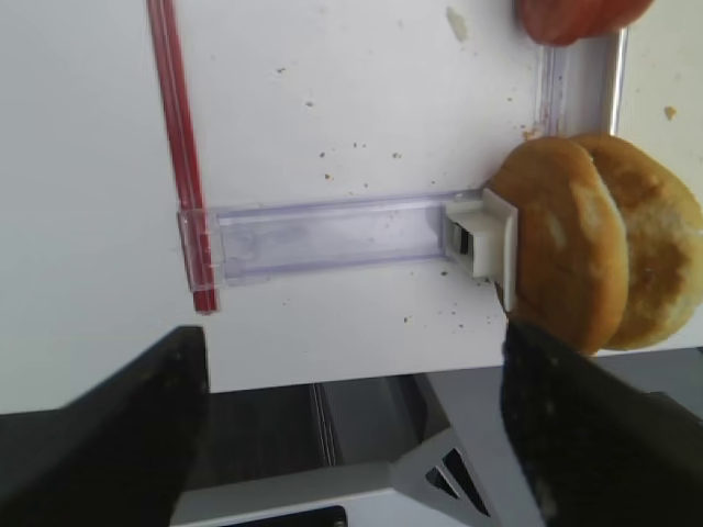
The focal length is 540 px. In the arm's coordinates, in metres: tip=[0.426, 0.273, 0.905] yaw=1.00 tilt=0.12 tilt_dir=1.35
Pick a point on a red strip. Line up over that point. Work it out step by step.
Red strip: pixel (191, 183)
Where the gripper would land: (318, 202)
Error right in the picture ≈ -0.057 m
Error up in the picture ≈ 0.011 m
Picture right, in the arm's axes = (cos(yaw), sin(yaw)) = (cos(1.00), sin(1.00)) = (0.540, 0.841)
Picture up, in the arm's axes = (-sin(yaw), cos(yaw)) = (-0.841, 0.540)
Move = error right * picture right + error up * picture up = -0.057 * (0.540, 0.841) + 0.011 * (-0.841, 0.540) = (-0.040, -0.042) m
Goal = tip + move = (0.426, 0.273) + (-0.040, -0.042) = (0.386, 0.231) m
Length of the move = sqrt((-0.040)^2 + (-0.042)^2) = 0.058 m
Already lined up (within 0.02 m)? 0.058 >= 0.02, so no
